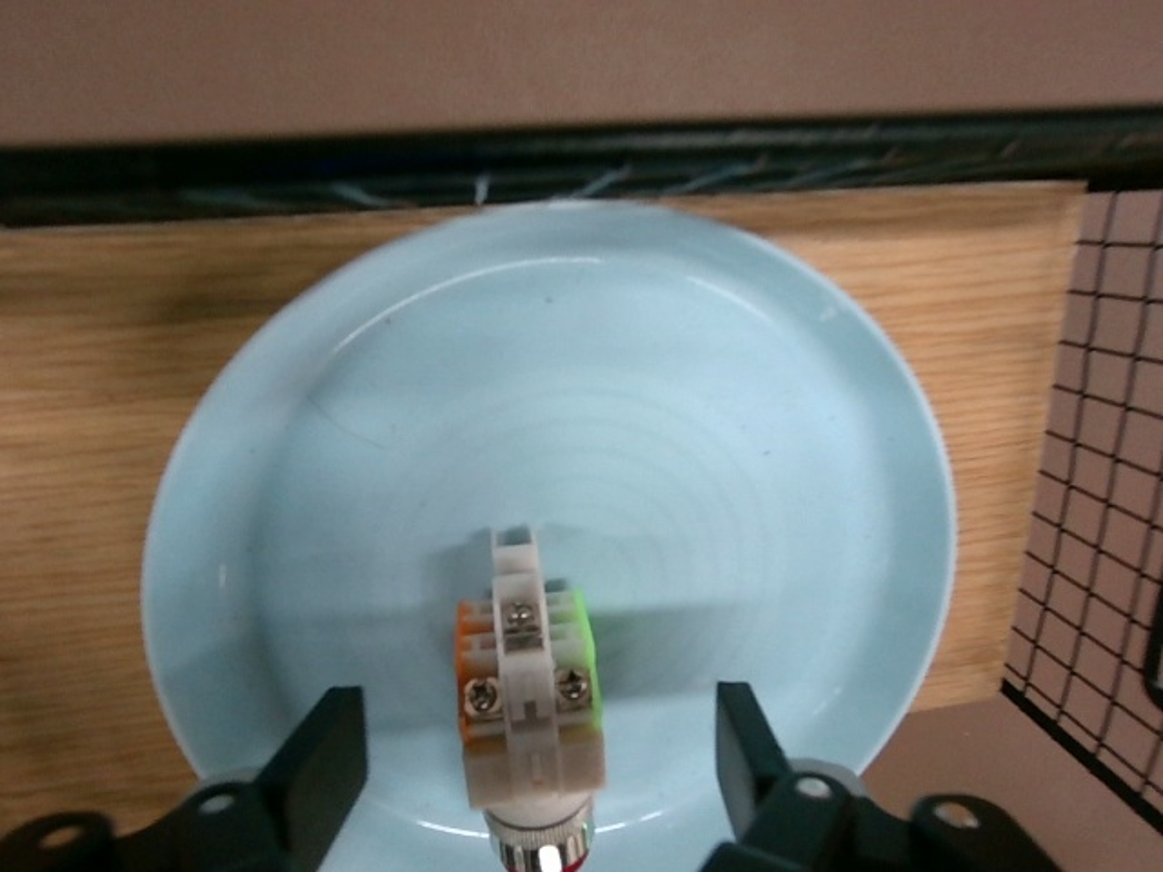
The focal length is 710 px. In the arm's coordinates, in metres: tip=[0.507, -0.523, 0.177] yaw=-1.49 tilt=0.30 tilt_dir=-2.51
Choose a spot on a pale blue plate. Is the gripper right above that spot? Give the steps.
Pale blue plate: at (546, 402)
Spot straight below the gripper: (543, 709)
Offset right in the image ≈ 0.005 m
Offset up in the image ≈ 0.068 m
Image right, in the arm's axes = (cos(yaw), sin(yaw)) = (cos(-1.49), sin(-1.49)) = (0.081, -0.997)
Image up, in the arm's axes = (-sin(yaw), cos(yaw)) = (0.997, 0.081)
Move = offset right × image right + offset up × image up = 0.005 × (0.081, -0.997) + 0.068 × (0.997, 0.081) = (0.068, 0.001) m
Goal = tip + move = (0.507, -0.523) + (0.068, 0.001) = (0.575, -0.522) m
Distance to move = √(0.068² + 0.001²) = 0.068 m
Lined up (within 0.02 m)? 0.068 ≥ 0.02, so no
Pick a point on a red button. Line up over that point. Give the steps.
Red button: at (524, 676)
Spot straight below the gripper: (543, 709)
Offset right in the image ≈ -0.005 m
Offset up in the image ≈ 0.021 m
Image right, in the arm's axes = (cos(yaw), sin(yaw)) = (cos(-1.49), sin(-1.49)) = (0.081, -0.997)
Image up, in the arm's axes = (-sin(yaw), cos(yaw)) = (0.997, 0.081)
Move = offset right × image right + offset up × image up = -0.005 × (0.081, -0.997) + 0.021 × (0.997, 0.081) = (0.021, 0.007) m
Goal = tip + move = (0.507, -0.523) + (0.021, 0.007) = (0.528, -0.516) m
Distance to move = √(0.021² + 0.007²) = 0.022 m
Lined up before moving (within 0.02 m)? 0.022 ≥ 0.02, so no
